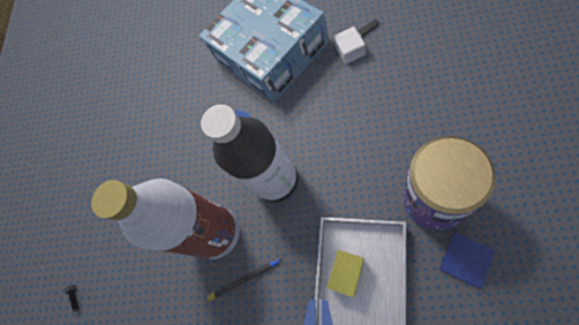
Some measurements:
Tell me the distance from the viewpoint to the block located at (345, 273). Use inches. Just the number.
14.9
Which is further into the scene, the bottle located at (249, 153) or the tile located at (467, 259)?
tile
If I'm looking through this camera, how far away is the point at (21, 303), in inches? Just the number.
19.6
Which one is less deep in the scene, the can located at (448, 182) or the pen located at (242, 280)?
can
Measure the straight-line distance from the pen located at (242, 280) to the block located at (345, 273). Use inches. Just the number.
5.0
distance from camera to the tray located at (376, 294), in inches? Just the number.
15.5
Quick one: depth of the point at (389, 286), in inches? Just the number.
15.5
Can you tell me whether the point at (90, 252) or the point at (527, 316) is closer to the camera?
point at (527, 316)
